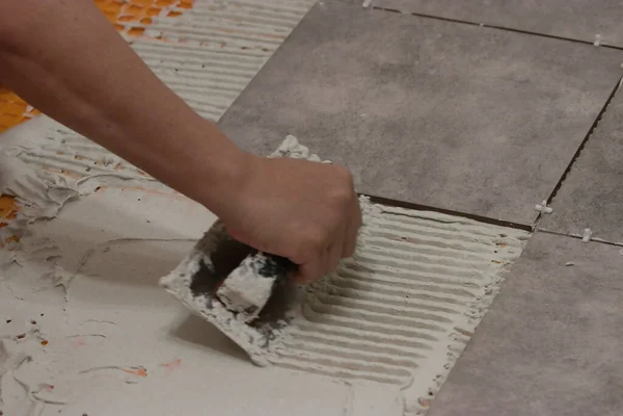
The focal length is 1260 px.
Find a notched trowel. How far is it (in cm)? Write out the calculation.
Location: (241, 283)
Opposite edges: (233, 339), (289, 135)
Size in pixels = sqrt((289 - 233)^2 + (339 - 135)^2) = 212 px
Actual size ≈ 24.0 cm
Depth = focal length * actual size / size in pixels = 1260 * 24.0 / 212 = 142.6 cm
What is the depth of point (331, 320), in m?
1.480
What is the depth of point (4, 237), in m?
1.614
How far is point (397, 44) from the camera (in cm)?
190.9
